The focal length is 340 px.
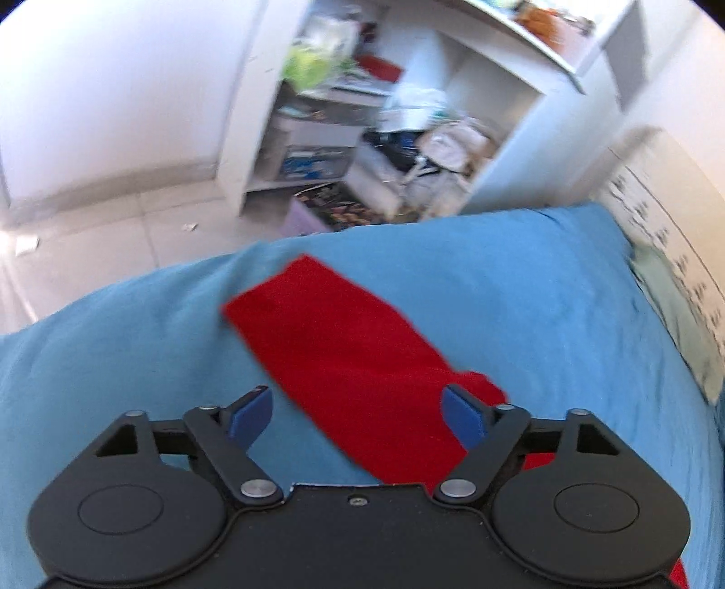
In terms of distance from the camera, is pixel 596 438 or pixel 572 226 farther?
pixel 572 226

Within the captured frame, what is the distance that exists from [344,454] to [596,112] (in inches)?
54.77

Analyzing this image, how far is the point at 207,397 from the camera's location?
0.16 meters

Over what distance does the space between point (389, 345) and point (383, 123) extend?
0.76 metres

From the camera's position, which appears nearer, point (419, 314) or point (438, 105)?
point (419, 314)

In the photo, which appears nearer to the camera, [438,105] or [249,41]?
[249,41]

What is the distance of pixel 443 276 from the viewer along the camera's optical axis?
29.5 centimetres

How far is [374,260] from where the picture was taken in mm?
271

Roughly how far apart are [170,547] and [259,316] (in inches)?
6.50

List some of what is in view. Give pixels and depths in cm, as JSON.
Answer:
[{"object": "shelving", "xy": [362, 113], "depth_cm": 73.2}]

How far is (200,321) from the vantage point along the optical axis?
0.18 m

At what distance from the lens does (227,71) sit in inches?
23.98

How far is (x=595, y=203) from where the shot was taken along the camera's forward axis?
3.325ft

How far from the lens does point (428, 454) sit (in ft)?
0.61

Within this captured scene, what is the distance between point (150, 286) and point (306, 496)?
0.604ft

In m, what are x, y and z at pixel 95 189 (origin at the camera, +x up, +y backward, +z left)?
(0.327, -0.631, 0.697)

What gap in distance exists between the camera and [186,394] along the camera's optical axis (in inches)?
6.04

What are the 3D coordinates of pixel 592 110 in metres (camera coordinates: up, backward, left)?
(0.723, -0.805, -0.835)
